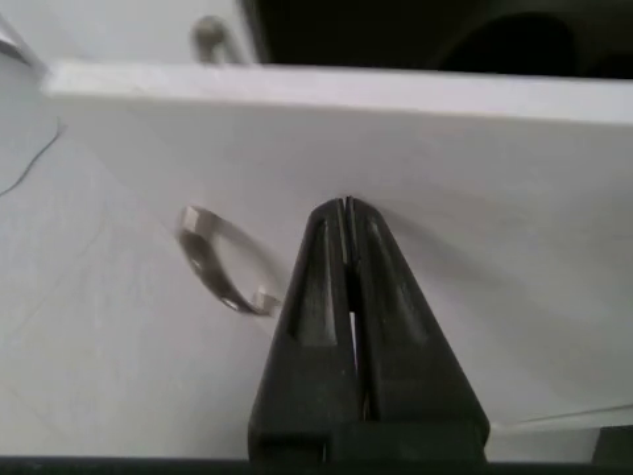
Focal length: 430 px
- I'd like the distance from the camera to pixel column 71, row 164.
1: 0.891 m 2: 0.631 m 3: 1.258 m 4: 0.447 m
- 3
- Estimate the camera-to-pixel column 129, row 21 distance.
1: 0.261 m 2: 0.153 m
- 1
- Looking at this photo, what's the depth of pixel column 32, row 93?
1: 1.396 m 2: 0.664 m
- 1
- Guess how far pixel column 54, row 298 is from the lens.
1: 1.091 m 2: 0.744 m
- 1
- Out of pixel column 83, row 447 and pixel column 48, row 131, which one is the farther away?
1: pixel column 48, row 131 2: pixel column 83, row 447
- 1
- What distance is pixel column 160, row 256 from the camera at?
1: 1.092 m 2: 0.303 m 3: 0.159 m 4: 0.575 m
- 1
